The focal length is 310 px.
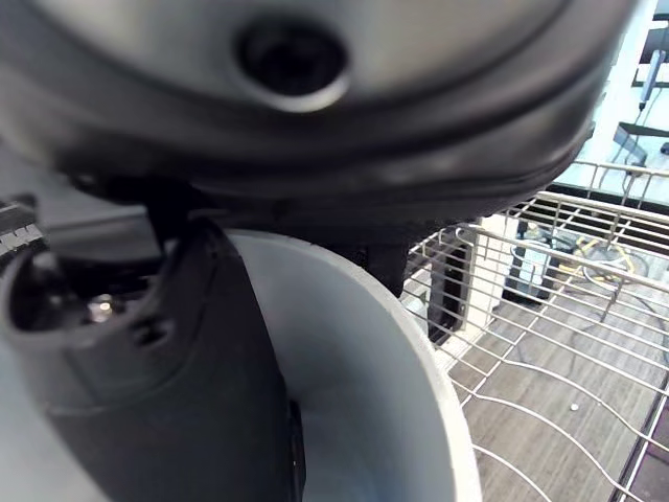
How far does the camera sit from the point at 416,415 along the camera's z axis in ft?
0.24

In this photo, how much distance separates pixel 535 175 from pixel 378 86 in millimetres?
43

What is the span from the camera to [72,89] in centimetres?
4.2

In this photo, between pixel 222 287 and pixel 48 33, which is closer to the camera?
pixel 48 33

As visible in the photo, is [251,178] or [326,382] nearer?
[251,178]

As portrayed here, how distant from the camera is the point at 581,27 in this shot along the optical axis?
44mm

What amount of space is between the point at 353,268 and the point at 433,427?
0.131 feet

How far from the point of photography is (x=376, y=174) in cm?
6.1

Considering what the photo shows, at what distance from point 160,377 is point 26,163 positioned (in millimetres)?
41

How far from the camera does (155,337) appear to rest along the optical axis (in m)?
0.05

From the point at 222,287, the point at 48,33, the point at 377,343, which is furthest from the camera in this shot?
the point at 377,343

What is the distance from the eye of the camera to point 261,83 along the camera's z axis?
0.05 meters

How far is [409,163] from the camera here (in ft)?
0.20

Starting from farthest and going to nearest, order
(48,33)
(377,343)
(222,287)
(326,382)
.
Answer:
(326,382) → (377,343) → (222,287) → (48,33)

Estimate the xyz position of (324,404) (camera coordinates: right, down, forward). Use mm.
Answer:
(-3, 48, 108)

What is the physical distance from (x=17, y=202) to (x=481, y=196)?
3.46 inches

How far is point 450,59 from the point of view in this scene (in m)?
0.04

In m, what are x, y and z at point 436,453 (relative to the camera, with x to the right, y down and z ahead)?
(0.021, 0.039, 0.065)

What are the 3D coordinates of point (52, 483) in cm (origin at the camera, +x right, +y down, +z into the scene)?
(-7.0, 5.5, 7.7)

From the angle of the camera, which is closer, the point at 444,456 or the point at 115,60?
the point at 115,60

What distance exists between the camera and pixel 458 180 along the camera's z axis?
0.07 metres

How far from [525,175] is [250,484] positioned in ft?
0.29

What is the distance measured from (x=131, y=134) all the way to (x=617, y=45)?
77 mm
